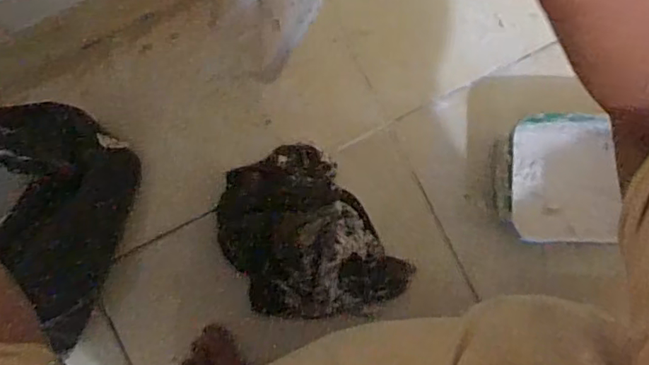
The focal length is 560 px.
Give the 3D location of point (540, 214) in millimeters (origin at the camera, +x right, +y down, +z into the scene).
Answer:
(260, 39, 668)

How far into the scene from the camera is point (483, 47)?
70.7 cm

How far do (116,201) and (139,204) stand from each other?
0.087ft

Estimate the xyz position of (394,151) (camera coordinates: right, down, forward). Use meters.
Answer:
(0.087, -0.038, 0.693)

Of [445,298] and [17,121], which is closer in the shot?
[17,121]

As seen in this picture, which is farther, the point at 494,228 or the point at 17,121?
the point at 494,228

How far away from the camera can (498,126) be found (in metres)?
0.677

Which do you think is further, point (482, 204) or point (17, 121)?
point (482, 204)

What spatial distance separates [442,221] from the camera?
2.258 feet

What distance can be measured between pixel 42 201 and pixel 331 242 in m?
0.312

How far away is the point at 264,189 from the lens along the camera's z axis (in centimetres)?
65.2

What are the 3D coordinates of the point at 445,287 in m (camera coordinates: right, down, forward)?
(0.146, 0.127, 0.675)

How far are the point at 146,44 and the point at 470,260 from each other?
1.549ft

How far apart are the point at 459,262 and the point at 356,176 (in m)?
0.164

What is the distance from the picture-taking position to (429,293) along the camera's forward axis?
675 mm

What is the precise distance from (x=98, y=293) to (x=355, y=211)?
31.6 cm

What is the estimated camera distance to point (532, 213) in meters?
0.669

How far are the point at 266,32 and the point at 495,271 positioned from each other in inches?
15.77

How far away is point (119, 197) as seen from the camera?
66.0cm

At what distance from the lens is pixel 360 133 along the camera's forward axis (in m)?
0.689

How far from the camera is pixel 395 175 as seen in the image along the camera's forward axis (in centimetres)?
69.4
